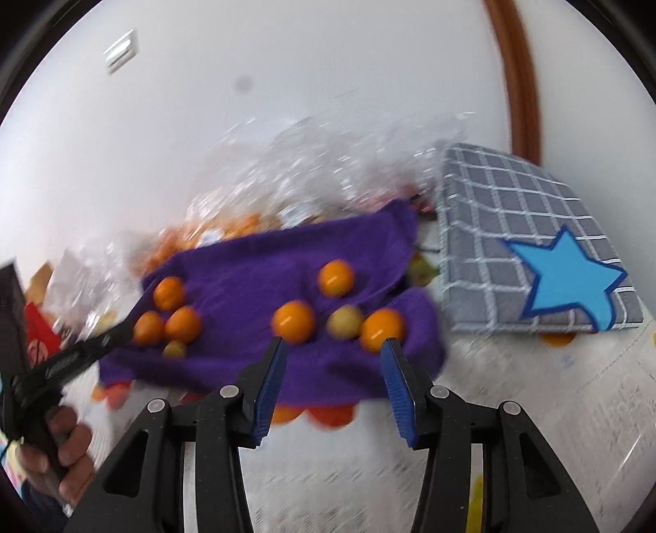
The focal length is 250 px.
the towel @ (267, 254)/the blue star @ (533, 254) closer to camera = blue star
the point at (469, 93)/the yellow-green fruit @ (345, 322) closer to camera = yellow-green fruit @ (345, 322)
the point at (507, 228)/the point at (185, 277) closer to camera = point at (507, 228)
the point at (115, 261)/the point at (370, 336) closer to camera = point at (370, 336)
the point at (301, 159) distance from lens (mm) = 371
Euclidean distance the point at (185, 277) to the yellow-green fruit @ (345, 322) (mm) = 278
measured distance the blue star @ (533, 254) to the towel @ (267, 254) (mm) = 324
